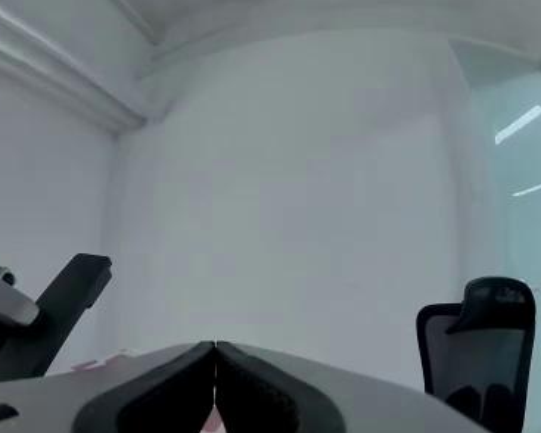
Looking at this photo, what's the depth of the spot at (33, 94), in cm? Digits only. 81.0
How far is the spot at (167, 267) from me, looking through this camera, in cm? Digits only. 121.2
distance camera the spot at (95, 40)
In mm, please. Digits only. 1140
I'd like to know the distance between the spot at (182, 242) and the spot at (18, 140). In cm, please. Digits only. 122.2
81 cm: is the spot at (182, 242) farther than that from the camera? Yes
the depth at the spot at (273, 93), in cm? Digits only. 123.1
